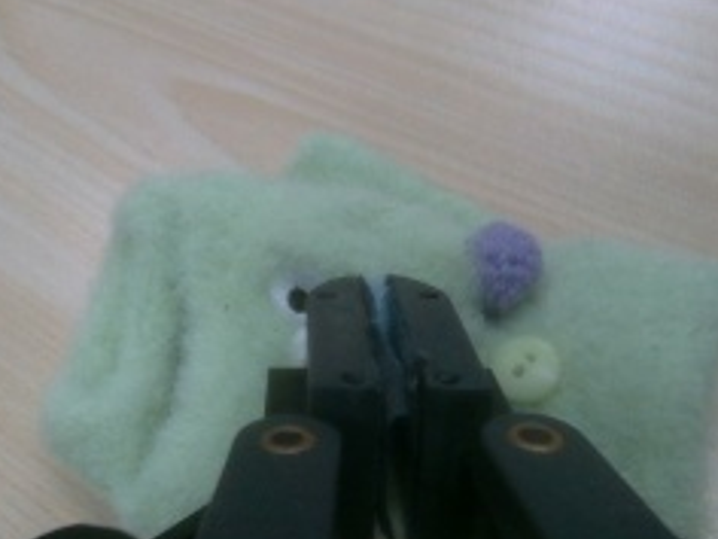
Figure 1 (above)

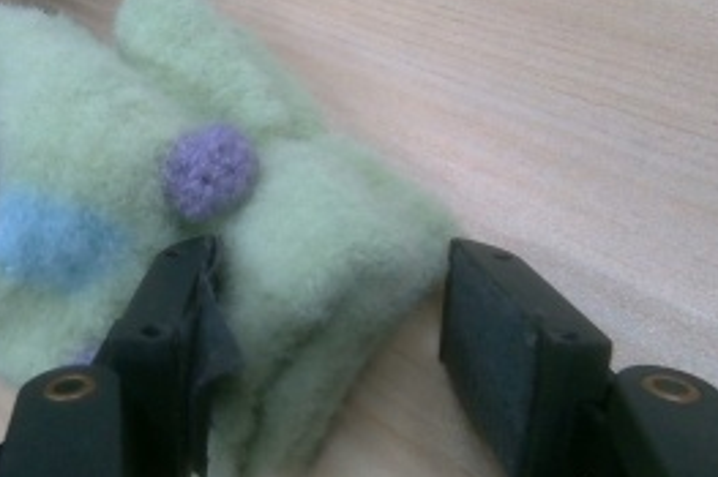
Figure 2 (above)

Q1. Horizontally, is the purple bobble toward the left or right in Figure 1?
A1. right

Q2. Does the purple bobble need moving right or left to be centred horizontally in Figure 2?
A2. right

